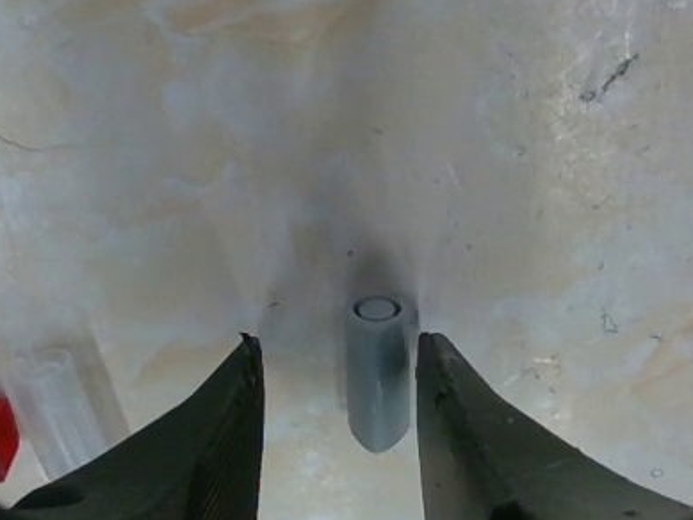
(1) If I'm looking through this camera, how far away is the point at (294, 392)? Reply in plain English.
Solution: The range from the camera to the point at (294, 392) is 16.1 centimeters.
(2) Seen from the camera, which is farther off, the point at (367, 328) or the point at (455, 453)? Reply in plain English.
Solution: Of the two, the point at (367, 328) and the point at (455, 453), the farther is the point at (367, 328).
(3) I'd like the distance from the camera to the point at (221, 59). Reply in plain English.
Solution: The photo places the point at (221, 59) at a depth of 12.7 centimeters.
